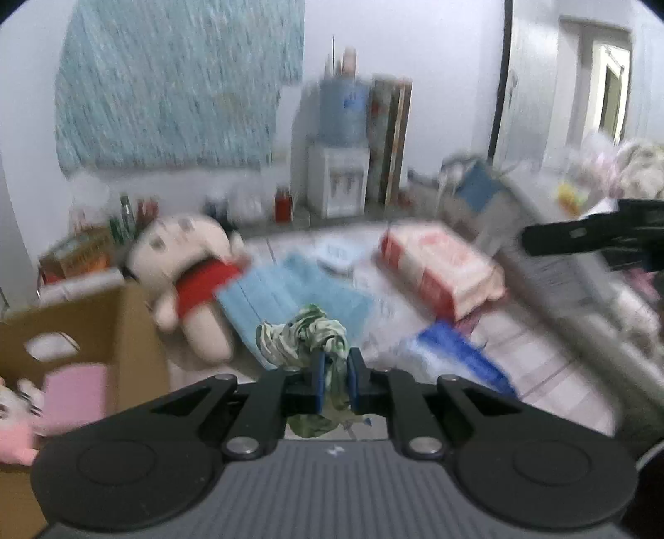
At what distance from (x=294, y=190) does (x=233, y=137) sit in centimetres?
47.2

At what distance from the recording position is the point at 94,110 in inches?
39.91

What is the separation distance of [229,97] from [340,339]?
1.59m

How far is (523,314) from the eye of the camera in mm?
395

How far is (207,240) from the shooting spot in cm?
33.8

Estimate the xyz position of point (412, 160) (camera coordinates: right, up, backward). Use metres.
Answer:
(0.509, 0.757, -1.848)

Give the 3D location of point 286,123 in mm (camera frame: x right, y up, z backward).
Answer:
(-251, 831, -1502)

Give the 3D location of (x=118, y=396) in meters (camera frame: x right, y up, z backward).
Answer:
(-0.131, -0.073, -0.144)

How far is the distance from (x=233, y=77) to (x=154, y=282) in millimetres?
1422

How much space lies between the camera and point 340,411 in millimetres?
126

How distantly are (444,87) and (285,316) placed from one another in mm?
2008

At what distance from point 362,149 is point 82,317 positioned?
1533 millimetres

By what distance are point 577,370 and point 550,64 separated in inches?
109.41

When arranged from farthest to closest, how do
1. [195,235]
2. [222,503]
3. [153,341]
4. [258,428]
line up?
[195,235] → [153,341] → [258,428] → [222,503]

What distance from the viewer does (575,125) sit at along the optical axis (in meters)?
1.87

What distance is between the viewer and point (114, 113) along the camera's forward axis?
1.08 metres

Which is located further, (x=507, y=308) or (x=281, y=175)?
(x=281, y=175)

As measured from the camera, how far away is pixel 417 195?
0.65 metres

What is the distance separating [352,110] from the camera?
1378 mm

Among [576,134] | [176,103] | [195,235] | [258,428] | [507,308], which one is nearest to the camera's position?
[258,428]

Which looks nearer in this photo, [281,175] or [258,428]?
[258,428]

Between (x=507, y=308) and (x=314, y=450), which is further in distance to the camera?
(x=507, y=308)

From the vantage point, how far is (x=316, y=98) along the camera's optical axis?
147.4 centimetres
